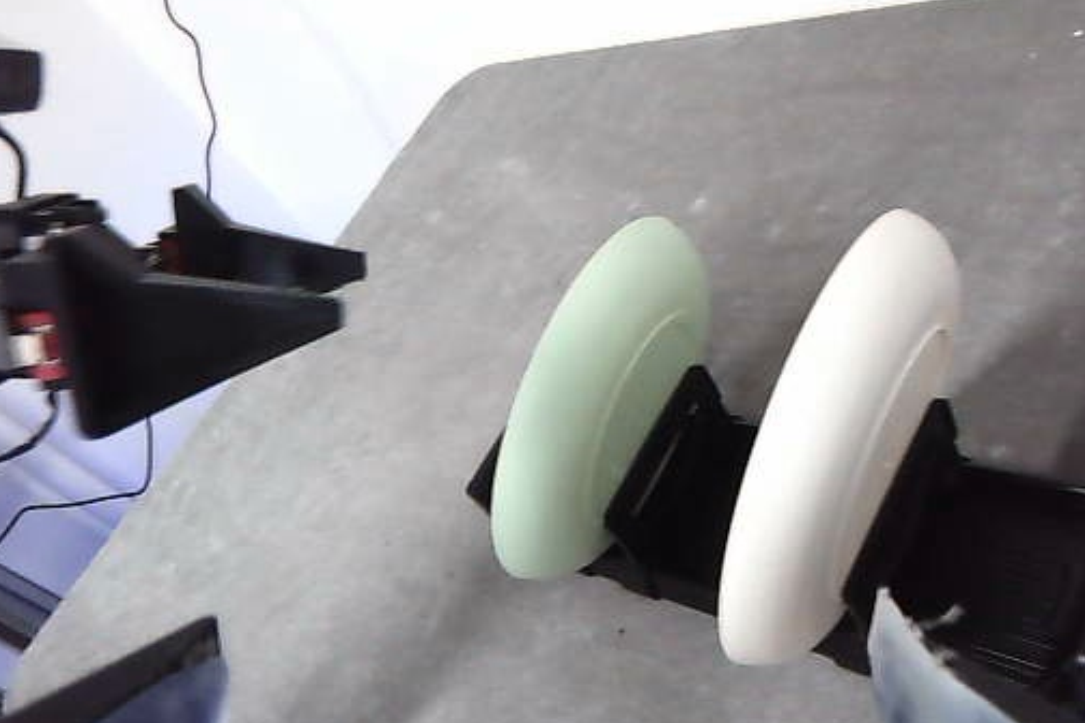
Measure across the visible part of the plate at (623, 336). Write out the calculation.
True span ≈ 18.7 cm
Edge pixels: (510, 574), (679, 228)
Span in pixels = √((679 − 510)² + (574 − 228)²) = 385 px
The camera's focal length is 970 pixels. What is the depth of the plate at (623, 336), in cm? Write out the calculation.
Distance = focal length × true span / span in pixels = 970 × 18.7 / 385 = 47.1 cm
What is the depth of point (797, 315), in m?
0.61
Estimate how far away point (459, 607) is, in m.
0.61
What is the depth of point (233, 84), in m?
1.34
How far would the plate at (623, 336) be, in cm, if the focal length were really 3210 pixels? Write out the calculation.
Distance = focal length × true span / span in pixels = 3210 × 18.7 / 385 = 155.9 cm
